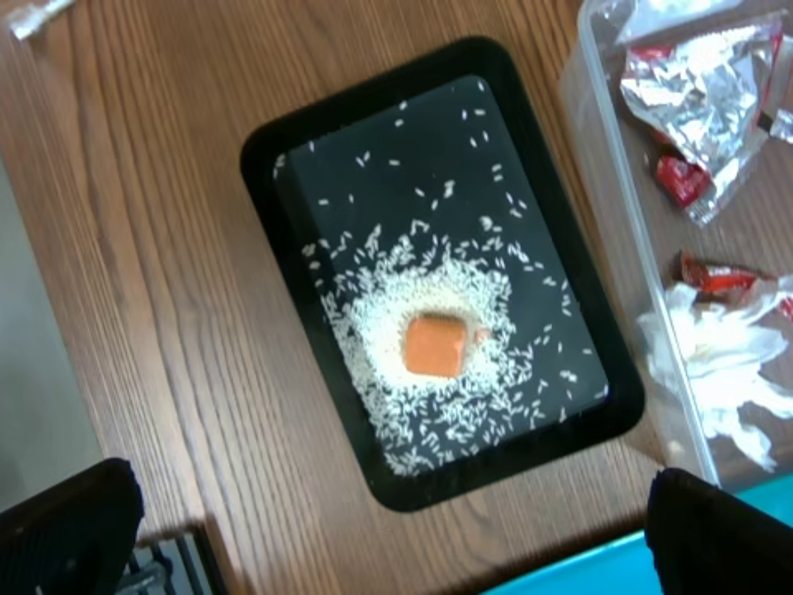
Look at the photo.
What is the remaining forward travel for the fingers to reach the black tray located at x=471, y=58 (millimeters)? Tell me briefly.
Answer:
Around 331 millimeters to go.
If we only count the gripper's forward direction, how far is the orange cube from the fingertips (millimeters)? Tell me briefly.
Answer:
Approx. 236 millimeters.
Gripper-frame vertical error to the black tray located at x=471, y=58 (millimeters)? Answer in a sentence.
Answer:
Move 59 millimeters up.
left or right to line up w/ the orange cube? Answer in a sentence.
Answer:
That's right.
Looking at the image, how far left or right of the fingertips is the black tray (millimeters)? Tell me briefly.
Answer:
Looks like 53 millimeters right.
